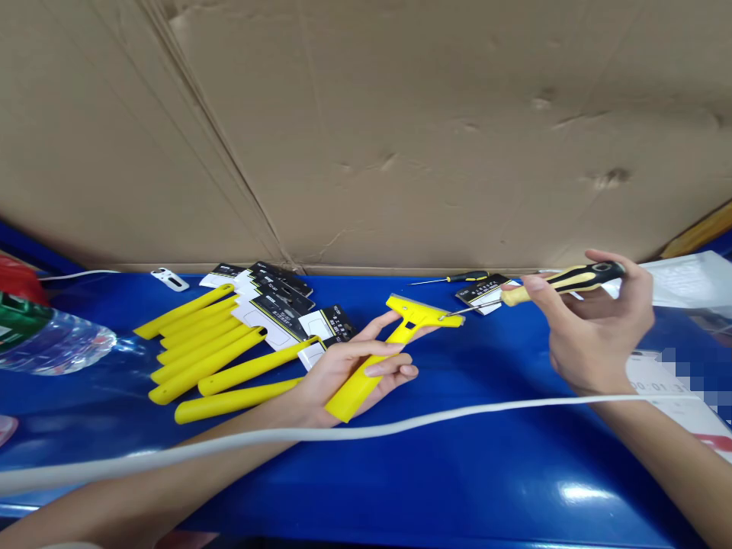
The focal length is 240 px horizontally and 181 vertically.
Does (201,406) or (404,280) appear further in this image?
(404,280)

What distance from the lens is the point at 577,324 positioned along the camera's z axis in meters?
0.198

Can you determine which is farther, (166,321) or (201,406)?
(166,321)

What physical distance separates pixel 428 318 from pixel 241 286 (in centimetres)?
31.7

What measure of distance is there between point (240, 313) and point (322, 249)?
178 millimetres

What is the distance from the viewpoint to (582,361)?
0.195 m

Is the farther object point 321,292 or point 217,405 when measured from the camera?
point 321,292

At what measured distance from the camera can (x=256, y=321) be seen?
14.08 inches

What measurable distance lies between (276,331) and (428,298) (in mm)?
251

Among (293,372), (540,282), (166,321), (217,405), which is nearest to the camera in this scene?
(540,282)

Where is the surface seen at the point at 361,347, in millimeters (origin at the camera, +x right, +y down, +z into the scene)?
(-4, 102, 253)

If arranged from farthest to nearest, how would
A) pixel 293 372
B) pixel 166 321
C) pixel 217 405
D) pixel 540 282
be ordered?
pixel 166 321 > pixel 293 372 > pixel 217 405 > pixel 540 282

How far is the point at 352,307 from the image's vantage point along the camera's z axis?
0.407 meters

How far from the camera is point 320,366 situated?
0.250m

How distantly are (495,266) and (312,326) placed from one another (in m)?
0.353

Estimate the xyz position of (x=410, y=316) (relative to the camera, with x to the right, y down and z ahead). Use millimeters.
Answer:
(58, 72, 304)

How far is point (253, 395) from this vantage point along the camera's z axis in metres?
0.278

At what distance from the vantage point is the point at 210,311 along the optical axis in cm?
39.6

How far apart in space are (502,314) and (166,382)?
0.482 meters

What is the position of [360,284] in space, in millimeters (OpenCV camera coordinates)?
(-9, 25, 457)

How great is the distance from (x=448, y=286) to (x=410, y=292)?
2.86 inches

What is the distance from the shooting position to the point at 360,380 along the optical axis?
9.29 inches

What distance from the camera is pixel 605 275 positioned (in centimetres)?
19.6
